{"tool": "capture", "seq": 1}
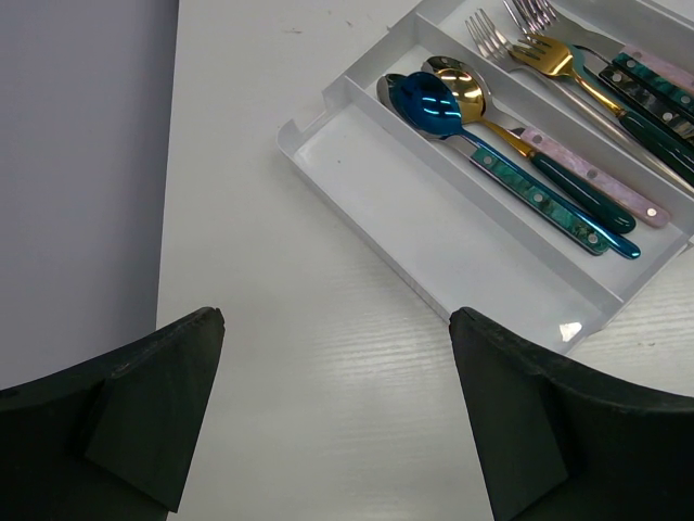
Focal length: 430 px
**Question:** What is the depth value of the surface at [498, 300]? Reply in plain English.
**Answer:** Somewhere near 294 mm.

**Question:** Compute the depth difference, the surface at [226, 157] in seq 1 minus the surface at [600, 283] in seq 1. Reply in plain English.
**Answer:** The surface at [226, 157] in seq 1 sits 118 mm further back.

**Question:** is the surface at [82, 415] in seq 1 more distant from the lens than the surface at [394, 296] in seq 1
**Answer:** No.

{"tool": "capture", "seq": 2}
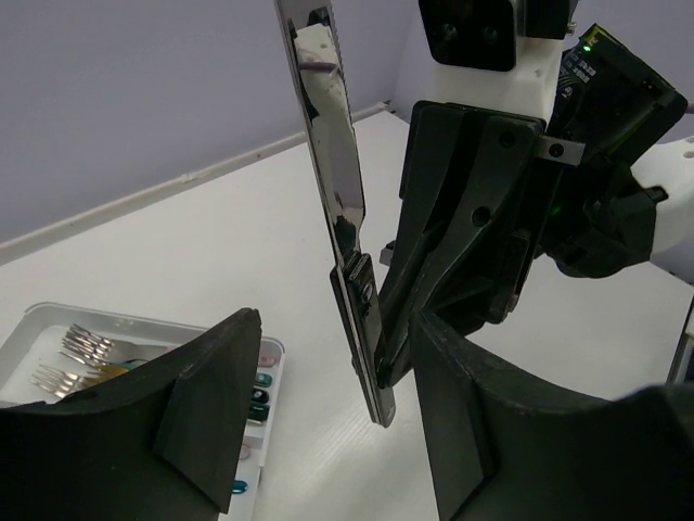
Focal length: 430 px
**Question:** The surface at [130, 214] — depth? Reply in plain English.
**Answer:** It's 602 mm away.

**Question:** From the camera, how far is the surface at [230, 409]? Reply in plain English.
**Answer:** Its depth is about 112 mm.

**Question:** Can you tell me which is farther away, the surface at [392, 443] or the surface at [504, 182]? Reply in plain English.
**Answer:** It's the surface at [392, 443].

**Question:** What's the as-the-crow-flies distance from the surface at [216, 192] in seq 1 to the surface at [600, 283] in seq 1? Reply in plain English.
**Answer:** Roughly 301 mm in a straight line.

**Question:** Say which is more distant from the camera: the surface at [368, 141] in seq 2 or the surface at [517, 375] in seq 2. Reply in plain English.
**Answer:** The surface at [368, 141] in seq 2 sits farther back.

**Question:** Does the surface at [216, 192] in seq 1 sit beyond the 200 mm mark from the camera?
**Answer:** Yes.

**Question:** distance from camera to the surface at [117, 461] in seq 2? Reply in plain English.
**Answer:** Around 60 mm.

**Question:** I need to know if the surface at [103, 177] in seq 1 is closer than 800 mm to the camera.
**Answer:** Yes.

